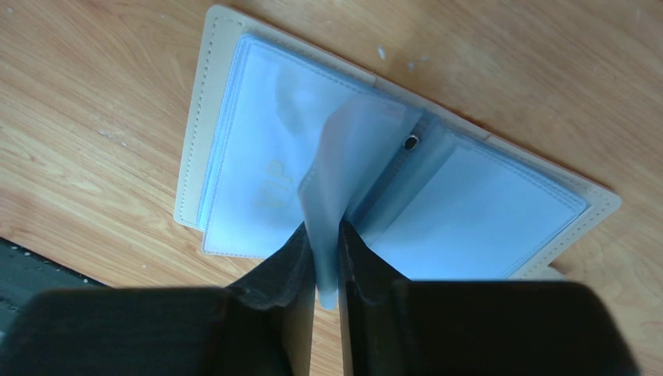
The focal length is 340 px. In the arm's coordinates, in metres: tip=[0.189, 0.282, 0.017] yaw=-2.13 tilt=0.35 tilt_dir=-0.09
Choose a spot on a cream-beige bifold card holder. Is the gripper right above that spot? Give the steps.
Cream-beige bifold card holder: pixel (318, 146)
Going straight down, the gripper lands at: (317, 218)
Gap right in the image ≈ 0.003 m
Gap up in the image ≈ 0.040 m
Image right, in the arm's axes = (cos(yaw), sin(yaw)) = (cos(-2.13), sin(-2.13)) = (-0.531, -0.848)
Image up, in the arm's axes = (-sin(yaw), cos(yaw)) = (0.848, -0.531)
Move = gap right × image right + gap up × image up = 0.003 × (-0.531, -0.848) + 0.040 × (0.848, -0.531) = (0.032, -0.024) m
New position = tip + move = (0.189, 0.282) + (0.032, -0.024) = (0.221, 0.258) m
Length of the move = √(0.032² + (-0.024)²) = 0.040 m
Lined up (within 0.02 m)? 0.040 ≥ 0.02, so no
